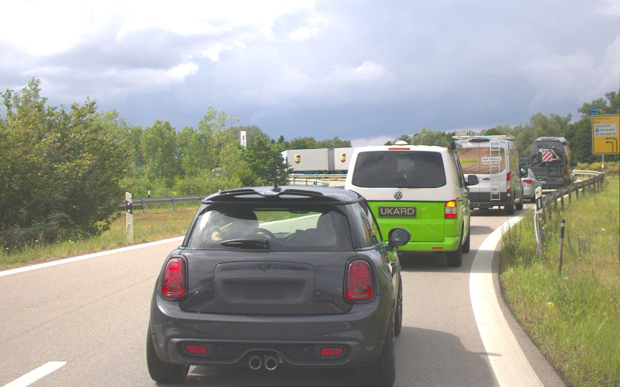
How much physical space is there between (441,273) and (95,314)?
6.47m

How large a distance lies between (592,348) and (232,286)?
3.75 meters

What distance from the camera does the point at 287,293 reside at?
7275mm

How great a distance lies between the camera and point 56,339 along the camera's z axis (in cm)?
1024

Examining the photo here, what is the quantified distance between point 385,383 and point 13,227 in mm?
25309

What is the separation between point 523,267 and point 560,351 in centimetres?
730

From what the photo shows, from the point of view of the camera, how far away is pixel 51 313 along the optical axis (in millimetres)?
12121

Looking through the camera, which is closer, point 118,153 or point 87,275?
point 87,275

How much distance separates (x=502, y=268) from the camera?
17587 millimetres

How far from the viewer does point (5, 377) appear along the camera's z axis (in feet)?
27.1

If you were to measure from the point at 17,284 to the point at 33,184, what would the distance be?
15243 mm

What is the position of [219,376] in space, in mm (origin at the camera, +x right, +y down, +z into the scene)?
(-639, 1341, 8001)

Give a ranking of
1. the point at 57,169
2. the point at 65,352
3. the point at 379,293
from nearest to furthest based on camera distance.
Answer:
the point at 379,293 < the point at 65,352 < the point at 57,169

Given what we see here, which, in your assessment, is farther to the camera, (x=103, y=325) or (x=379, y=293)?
(x=103, y=325)

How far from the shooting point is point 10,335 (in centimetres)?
1036

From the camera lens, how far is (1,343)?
995 cm

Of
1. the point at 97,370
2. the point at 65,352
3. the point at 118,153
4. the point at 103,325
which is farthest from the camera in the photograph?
the point at 118,153

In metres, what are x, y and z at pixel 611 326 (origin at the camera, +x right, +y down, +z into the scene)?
(2.82, 1.26, 10.28)

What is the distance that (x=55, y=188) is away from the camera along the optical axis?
29774 mm

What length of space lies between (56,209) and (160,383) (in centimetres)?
2412

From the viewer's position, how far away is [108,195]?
31.6 m

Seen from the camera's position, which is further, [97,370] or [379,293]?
[97,370]

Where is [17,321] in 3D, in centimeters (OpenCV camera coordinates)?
(-299, 135, 1141)
